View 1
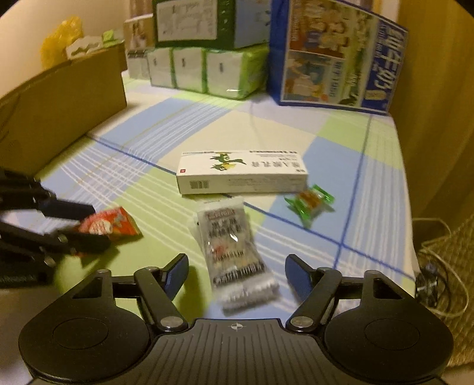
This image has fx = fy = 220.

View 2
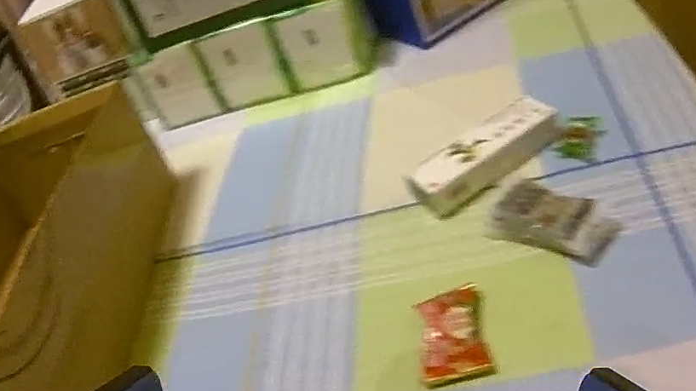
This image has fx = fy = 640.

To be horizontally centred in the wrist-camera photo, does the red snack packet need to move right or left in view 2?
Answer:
left
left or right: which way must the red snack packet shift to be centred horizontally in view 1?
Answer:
right
